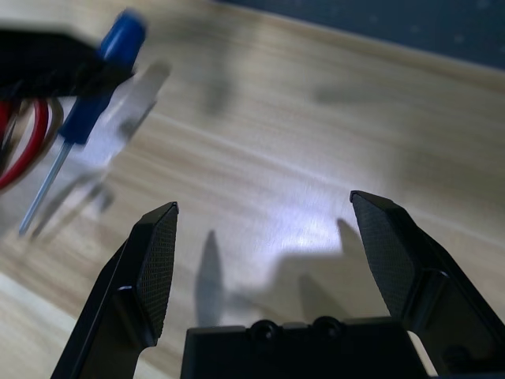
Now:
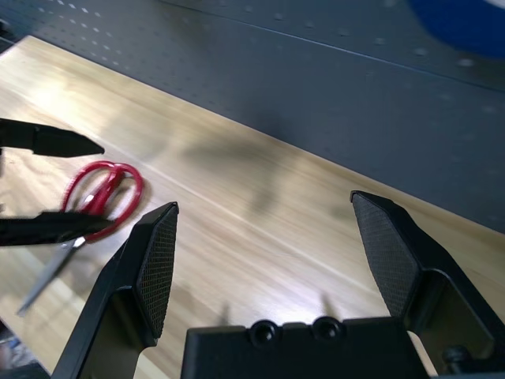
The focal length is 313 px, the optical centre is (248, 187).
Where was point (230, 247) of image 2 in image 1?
[175, 169]
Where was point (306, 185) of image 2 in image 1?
[273, 64]
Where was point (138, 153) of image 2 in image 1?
hidden
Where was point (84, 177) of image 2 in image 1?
out of view
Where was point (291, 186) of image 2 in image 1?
[252, 68]
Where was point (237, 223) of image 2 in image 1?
[182, 134]
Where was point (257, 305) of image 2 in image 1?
[222, 242]
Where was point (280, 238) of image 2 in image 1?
[244, 143]
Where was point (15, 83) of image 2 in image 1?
out of view
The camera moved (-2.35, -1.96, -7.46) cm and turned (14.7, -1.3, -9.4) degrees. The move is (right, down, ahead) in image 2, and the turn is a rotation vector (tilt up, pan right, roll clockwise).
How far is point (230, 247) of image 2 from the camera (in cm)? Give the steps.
Same point in image 1: (175, 169)
Lens distortion: small
With the camera's turn undone = (175, 169) rotated by (-14.7, 1.3, 9.4) degrees = (179, 238)
Disparity in x = 179 - 230 = -51 px
Pixels from centre = 179 - 248 = -69 px
Depth = (focal length · move right - pixels from centre · move ahead) / disparity = (313 · (-2.35) - (-69) · (-7.46)) / (-51) = (-735.55 - 514.74) / (-51) = -1250.29 / (-51) = 24.5 cm
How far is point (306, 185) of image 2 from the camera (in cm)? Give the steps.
Same point in image 1: (273, 64)
Lens distortion: small
With the camera's turn undone = (273, 64) rotated by (-14.7, 1.3, 9.4) degrees = (291, 155)
Disparity in y = 155 - 185 = -30 px
Pixels from centre = 155 - 187 = -32 px
Depth = (focal length · move down - pixels from centre · move ahead) / disparity = (313 · (-1.96) - (-32) · (-7.46)) / (-30) = (-613.48 - 238.72) / (-30) = -852.2 / (-30) = 28.4 cm
